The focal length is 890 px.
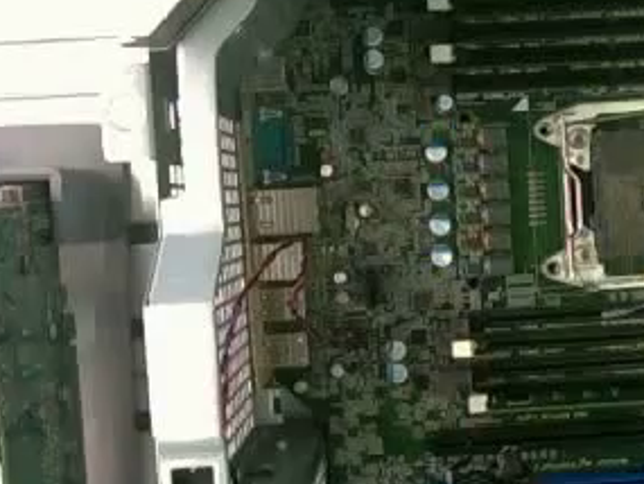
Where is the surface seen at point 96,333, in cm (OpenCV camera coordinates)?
(-9.3, 3.8, 39.0)

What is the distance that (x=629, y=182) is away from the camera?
0.344 meters

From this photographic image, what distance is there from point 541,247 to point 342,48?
0.113 meters

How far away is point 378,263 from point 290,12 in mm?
109

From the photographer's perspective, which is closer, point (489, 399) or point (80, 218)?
point (489, 399)

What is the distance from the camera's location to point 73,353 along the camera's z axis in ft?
1.214

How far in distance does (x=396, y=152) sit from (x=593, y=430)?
0.451 ft

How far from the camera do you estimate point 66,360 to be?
1.196 feet

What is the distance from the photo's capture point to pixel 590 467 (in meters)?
0.352

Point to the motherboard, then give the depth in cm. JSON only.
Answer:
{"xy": [410, 243], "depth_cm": 35.7}

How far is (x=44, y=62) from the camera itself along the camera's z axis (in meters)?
0.392

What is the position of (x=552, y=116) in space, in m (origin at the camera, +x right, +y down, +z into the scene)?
(0.092, -0.050, 0.347)

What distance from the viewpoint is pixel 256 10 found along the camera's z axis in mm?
233

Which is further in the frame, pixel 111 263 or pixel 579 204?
pixel 111 263

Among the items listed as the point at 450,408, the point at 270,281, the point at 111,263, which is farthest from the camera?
the point at 111,263

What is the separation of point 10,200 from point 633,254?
0.235 m

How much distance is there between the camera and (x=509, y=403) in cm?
34.4

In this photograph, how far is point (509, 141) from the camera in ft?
1.150
